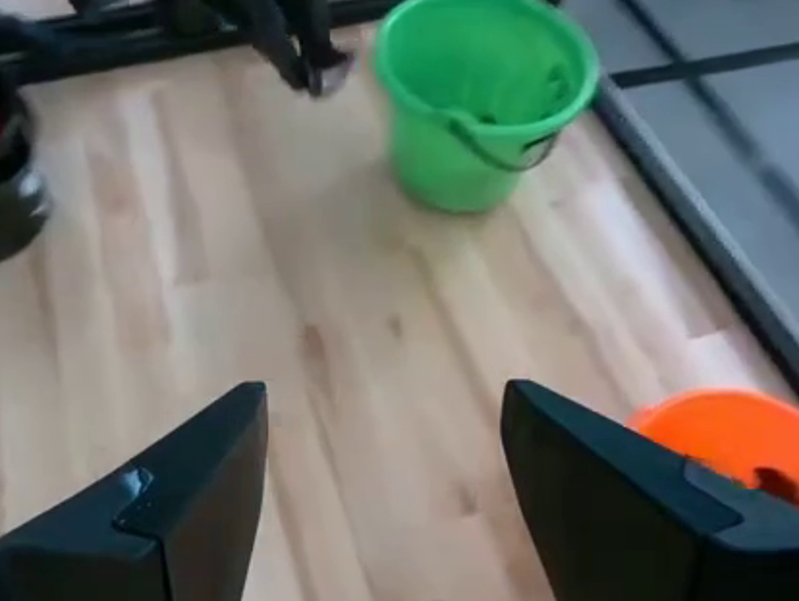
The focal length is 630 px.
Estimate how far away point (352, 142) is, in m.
0.60
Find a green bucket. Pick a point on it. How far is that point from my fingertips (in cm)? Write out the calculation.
Where the fingertips would meet: at (404, 415), depth ≈ 10.9 cm
Green bucket: at (485, 58), depth ≈ 55.2 cm
Ahead = object depth - fingertip depth = 55.2 - 10.9 = 44.3 cm
Right of the fingertips ≈ 11.5 cm
Down from the fingertips ≈ -23.8 cm
Straight-line distance = sqrt(ahead^2 + right^2 + down^2) = sqrt(44.3^2 + 11.5^2 + (-23.8)^2) = 51.6 cm
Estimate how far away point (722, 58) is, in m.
1.99
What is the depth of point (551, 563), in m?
0.09
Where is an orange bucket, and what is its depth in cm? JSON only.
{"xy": [742, 433], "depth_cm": 37.4}
